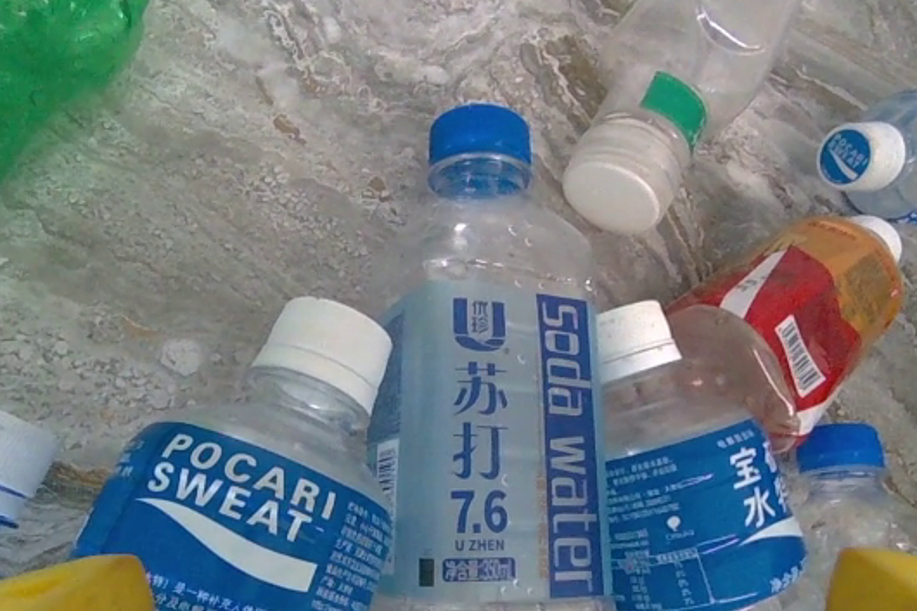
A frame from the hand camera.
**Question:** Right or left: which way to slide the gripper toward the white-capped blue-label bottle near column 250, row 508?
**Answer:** left

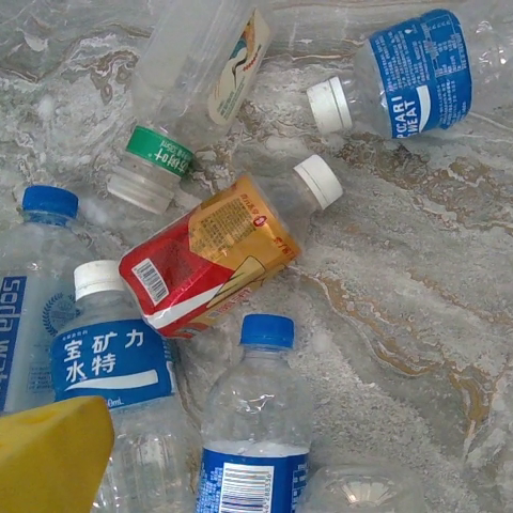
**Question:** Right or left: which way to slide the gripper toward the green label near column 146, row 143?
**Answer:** left

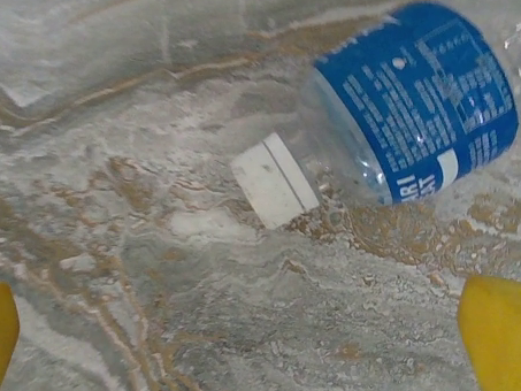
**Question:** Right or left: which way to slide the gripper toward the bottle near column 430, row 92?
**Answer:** right

